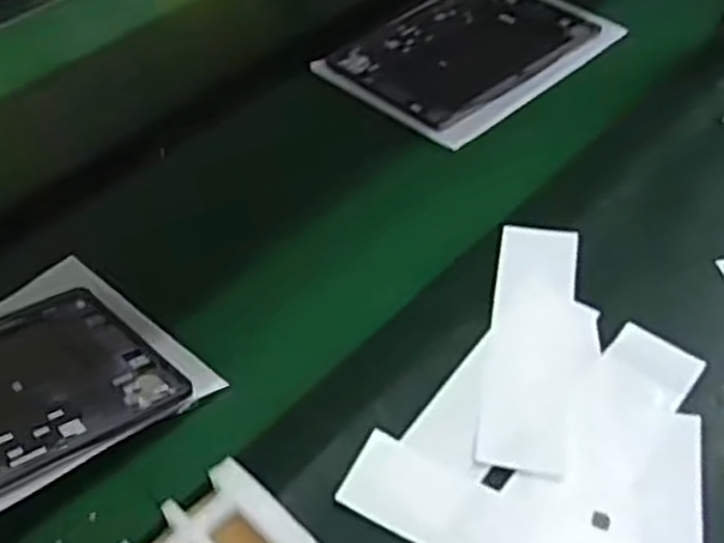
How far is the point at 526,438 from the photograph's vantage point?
0.564 m

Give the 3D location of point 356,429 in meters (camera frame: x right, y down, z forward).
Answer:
(-0.006, 0.104, 0.559)

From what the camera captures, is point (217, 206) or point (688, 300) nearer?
point (688, 300)

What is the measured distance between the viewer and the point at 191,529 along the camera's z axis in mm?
487

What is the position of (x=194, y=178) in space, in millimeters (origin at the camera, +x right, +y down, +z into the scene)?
(-159, -88, 762)

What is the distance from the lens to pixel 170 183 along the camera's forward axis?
2.506 ft

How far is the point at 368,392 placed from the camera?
1.924 feet

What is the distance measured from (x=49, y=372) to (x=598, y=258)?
413mm

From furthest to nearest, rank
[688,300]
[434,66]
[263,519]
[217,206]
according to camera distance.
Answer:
[434,66] > [217,206] > [688,300] > [263,519]

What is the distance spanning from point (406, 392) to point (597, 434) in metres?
0.126

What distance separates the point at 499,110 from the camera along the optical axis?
78.2 cm

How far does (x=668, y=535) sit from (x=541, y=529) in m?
0.072

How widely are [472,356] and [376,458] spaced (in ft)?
0.363

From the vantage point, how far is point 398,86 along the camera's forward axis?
837mm

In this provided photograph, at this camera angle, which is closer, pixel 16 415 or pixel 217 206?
pixel 16 415

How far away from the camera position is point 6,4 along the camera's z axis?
1.010 metres

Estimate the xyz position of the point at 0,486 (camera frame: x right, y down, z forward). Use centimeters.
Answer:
(-21.7, 12.8, 48.2)

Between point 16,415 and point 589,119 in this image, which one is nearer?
point 16,415

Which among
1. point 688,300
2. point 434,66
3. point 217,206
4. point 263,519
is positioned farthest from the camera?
point 434,66

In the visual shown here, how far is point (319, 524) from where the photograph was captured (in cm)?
49.7

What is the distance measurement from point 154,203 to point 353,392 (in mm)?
291

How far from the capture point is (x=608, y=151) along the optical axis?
2.479ft

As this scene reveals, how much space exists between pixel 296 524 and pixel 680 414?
268mm
